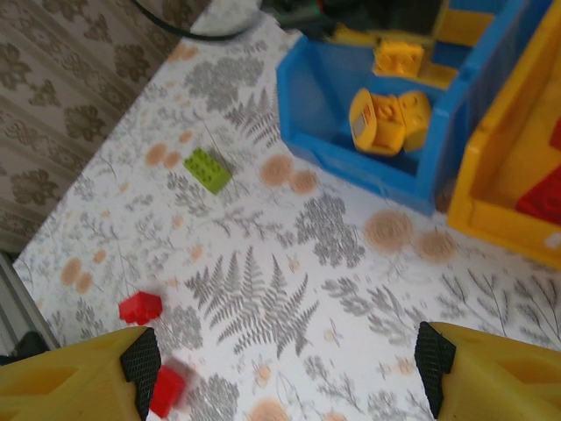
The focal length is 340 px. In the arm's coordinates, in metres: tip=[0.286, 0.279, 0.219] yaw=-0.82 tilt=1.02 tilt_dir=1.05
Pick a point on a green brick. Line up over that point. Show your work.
Green brick: pixel (211, 174)
Going straight down, the gripper lands at: (401, 377)
Error right in the image ≈ -0.175 m
Error up in the image ≈ 0.222 m
Image right, in the arm's axes = (cos(yaw), sin(yaw)) = (cos(-0.82), sin(-0.82)) = (0.682, -0.731)
Image up, in the arm's axes = (-sin(yaw), cos(yaw)) = (0.731, 0.682)
Move = error right · image right + error up · image up = -0.175 · (0.682, -0.731) + 0.222 · (0.731, 0.682) = (0.043, 0.279) m
Goal = tip + move = (0.286, 0.279) + (0.043, 0.279) = (0.329, 0.558) m
Distance to move = √(0.043² + 0.279²) = 0.282 m
Lined up before moving (within 0.02 m)? 0.282 ≥ 0.02, so no
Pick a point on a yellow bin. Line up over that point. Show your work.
Yellow bin: pixel (509, 157)
Going straight down, the gripper lands at: (401, 377)
Error right in the image ≈ 0.118 m
Error up in the image ≈ 0.161 m
Image right, in the arm's axes = (cos(yaw), sin(yaw)) = (cos(-0.82), sin(-0.82)) = (0.682, -0.731)
Image up, in the arm's axes = (-sin(yaw), cos(yaw)) = (0.731, 0.682)
Move = error right · image right + error up · image up = 0.118 · (0.682, -0.731) + 0.161 · (0.731, 0.682) = (0.198, 0.024) m
Goal = tip + move = (0.286, 0.279) + (0.198, 0.024) = (0.484, 0.303) m
Distance to move = √(0.198² + 0.024²) = 0.199 m
Lined up before moving (within 0.02 m)? 0.199 ≥ 0.02, so no
